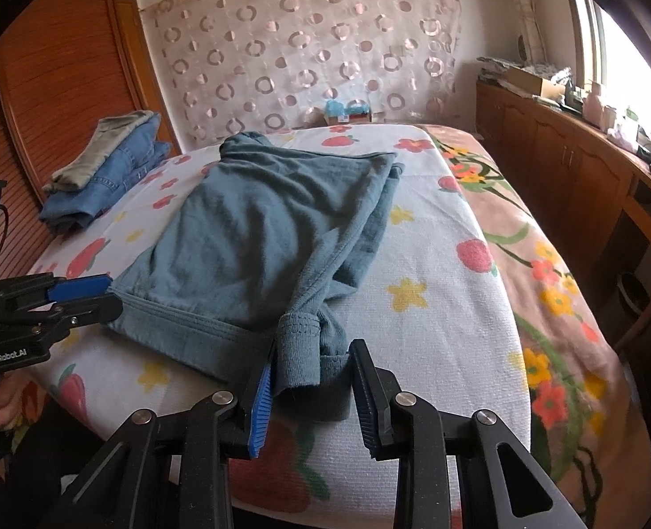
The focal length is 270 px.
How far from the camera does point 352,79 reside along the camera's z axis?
1669mm

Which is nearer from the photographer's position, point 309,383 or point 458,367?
point 309,383

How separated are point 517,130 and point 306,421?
1809 millimetres

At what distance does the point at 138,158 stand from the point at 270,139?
25.3 cm

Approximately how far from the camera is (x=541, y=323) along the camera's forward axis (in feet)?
1.244

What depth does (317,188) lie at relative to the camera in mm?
235

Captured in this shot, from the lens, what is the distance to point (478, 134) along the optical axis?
169.7 centimetres

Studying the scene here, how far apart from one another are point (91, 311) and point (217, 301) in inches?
3.55

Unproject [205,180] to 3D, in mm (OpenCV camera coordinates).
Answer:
(-129, -93, 267)

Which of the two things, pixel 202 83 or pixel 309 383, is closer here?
pixel 309 383

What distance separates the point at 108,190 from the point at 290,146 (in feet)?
1.004

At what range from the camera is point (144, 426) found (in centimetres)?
5.4

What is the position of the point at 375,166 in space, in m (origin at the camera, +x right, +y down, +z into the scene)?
(0.049, -0.096, 0.252)

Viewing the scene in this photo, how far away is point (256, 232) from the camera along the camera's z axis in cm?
19.4

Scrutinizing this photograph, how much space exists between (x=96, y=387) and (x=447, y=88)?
2.262 meters

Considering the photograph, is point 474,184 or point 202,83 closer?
point 474,184

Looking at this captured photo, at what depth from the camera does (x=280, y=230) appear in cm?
19.3

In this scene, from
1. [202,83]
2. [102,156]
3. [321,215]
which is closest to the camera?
[321,215]

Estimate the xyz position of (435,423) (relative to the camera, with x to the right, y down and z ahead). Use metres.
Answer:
(0.032, 0.044, 0.063)

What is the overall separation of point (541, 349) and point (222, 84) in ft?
7.780

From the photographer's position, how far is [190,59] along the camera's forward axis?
59.20 inches

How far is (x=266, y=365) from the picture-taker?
94 mm

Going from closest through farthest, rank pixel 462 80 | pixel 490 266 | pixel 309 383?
pixel 309 383 → pixel 490 266 → pixel 462 80
